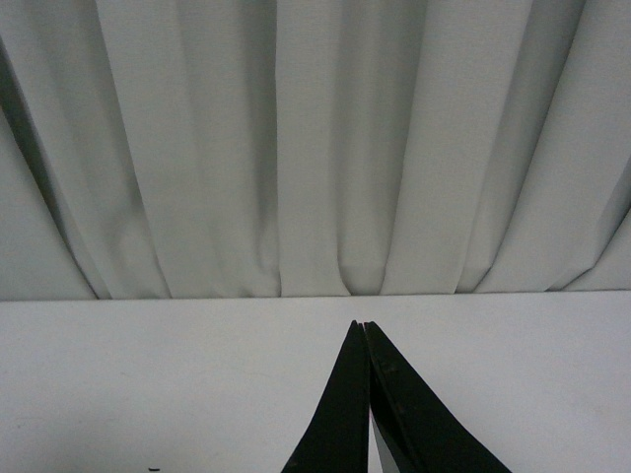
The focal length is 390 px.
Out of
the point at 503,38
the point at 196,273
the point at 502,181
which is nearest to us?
the point at 503,38

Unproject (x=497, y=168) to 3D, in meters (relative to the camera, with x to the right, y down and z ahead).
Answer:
(0.182, -0.073, 0.391)

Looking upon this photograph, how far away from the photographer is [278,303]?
0.51 metres

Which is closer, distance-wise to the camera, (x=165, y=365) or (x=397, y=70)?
(x=397, y=70)

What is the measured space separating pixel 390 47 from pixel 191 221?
0.840 ft

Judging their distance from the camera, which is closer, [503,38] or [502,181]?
[503,38]

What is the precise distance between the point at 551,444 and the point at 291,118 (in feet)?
1.21

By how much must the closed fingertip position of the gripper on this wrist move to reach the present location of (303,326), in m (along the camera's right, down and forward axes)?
(-0.023, 0.080, 0.372)

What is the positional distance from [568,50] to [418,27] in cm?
13.1

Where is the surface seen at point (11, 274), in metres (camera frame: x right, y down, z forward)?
(-0.374, 0.041, 0.477)

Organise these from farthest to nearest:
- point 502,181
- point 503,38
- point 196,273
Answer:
1. point 196,273
2. point 502,181
3. point 503,38

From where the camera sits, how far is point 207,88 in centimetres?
33.2

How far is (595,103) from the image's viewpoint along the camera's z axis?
33.3 cm

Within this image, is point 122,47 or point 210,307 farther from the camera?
point 210,307

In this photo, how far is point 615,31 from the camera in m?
0.30

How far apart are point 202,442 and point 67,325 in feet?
0.82

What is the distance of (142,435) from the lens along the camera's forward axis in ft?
1.18

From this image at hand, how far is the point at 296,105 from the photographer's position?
32.7 centimetres

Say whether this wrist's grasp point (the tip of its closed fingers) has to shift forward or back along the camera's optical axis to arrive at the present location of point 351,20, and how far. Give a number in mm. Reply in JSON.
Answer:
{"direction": "forward", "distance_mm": 212}

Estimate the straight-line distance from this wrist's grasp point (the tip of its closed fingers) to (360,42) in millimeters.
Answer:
294

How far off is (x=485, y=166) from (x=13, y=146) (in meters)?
0.45

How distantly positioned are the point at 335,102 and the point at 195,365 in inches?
12.09

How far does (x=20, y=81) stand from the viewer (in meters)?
0.33

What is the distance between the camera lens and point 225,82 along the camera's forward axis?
13.06 inches

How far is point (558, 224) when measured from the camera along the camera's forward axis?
41.6cm

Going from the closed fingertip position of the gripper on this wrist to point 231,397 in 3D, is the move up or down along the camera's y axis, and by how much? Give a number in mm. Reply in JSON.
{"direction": "down", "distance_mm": 134}

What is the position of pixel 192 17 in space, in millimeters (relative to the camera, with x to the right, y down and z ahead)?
(-95, -173, 300)
